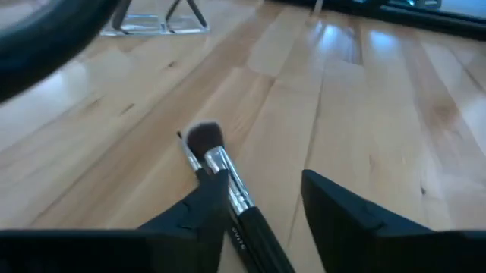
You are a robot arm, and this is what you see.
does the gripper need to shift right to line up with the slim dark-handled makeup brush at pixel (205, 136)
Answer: No.
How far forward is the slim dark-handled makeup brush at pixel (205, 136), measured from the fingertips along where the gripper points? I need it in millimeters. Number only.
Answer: 53
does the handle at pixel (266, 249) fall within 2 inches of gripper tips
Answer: Yes.
